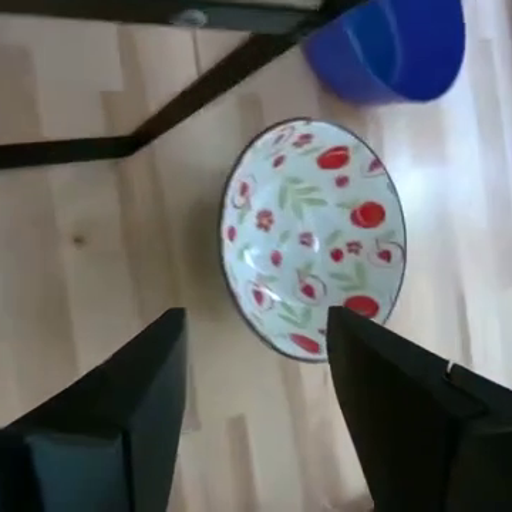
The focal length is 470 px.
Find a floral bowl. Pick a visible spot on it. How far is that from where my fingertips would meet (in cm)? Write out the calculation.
Where the fingertips would meet: pixel (270, 334), depth ≈ 10.9 cm
Floral bowl: pixel (312, 235), depth ≈ 28.4 cm
Ahead = object depth - fingertip depth = 28.4 - 10.9 = 17.5 cm
Right of the fingertips ≈ 4.2 cm
Down from the fingertips ≈ -3.1 cm
Straight-line distance = √(ahead² + right² + down²) = √(17.5² + 4.2² + (-3.1)²) = 18.3 cm
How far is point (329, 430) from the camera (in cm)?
30.2
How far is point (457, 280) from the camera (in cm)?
37.6
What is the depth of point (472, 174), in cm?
39.1
